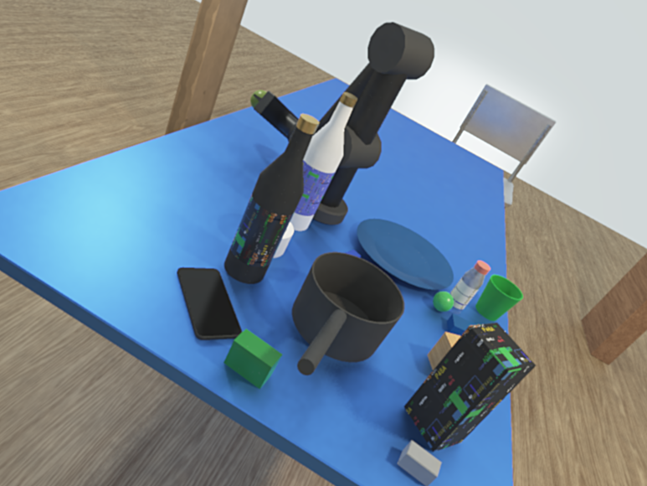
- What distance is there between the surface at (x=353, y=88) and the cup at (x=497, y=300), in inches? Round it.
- 22 inches
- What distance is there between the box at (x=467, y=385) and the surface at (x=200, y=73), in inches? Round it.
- 73 inches
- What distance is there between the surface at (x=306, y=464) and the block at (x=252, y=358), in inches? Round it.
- 6 inches
